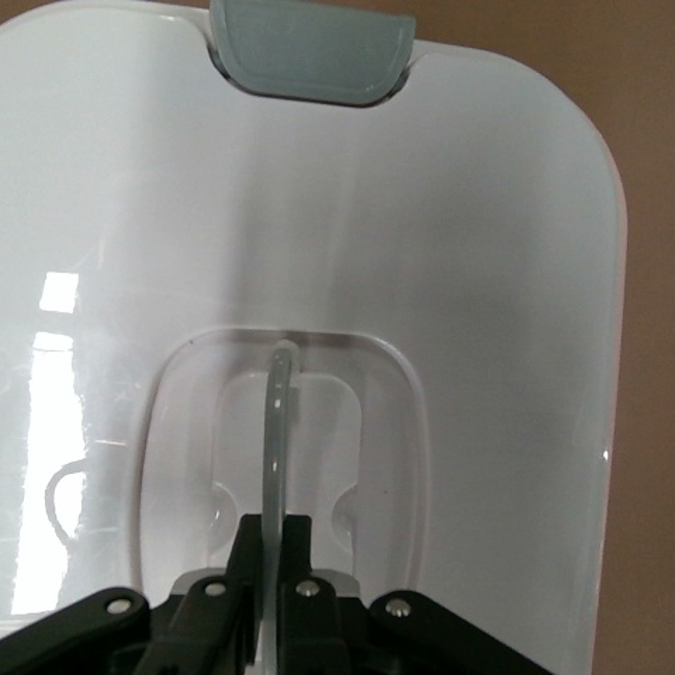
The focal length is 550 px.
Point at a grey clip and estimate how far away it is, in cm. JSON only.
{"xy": [280, 48], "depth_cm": 19.1}
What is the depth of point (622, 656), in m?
0.382
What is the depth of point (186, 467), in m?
0.197
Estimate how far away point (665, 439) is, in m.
0.380
